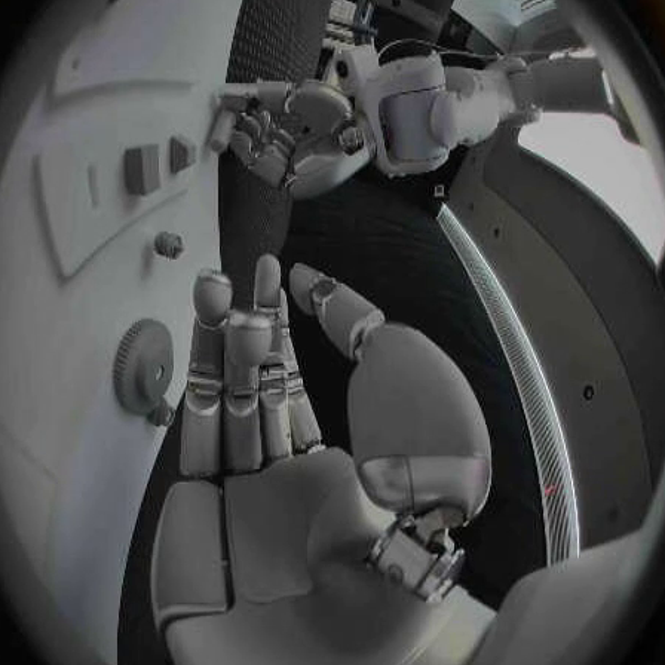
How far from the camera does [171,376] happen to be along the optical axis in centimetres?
13.3

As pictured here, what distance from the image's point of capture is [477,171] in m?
1.535

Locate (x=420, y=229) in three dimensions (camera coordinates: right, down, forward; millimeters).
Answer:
(968, -902, 1961)

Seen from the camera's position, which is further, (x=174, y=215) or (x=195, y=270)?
(x=195, y=270)

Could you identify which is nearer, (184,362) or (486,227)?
(184,362)

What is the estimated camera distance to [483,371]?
109.8cm

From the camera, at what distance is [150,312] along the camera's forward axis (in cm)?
11.6

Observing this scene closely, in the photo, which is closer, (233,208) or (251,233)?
(233,208)

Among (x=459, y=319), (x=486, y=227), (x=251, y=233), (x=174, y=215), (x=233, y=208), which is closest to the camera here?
(x=174, y=215)

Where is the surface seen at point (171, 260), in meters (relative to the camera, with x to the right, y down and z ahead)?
(-0.133, -0.048, 0.130)

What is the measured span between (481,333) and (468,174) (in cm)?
146.3

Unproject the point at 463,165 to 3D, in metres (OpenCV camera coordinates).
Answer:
(1.471, -1.486, 1.659)

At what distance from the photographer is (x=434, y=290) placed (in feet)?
4.543

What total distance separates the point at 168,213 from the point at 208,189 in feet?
0.192

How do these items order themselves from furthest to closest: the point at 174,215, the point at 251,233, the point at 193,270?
the point at 251,233
the point at 193,270
the point at 174,215

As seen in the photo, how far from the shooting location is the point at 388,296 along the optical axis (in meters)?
1.159

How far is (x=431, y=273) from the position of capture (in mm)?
1505

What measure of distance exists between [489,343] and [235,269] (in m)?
1.716

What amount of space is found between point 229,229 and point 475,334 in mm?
1613

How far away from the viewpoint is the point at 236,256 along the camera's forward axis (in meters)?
0.275

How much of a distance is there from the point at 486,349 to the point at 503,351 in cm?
33.3

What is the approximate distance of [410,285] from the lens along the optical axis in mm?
1302

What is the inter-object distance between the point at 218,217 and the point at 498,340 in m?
1.958
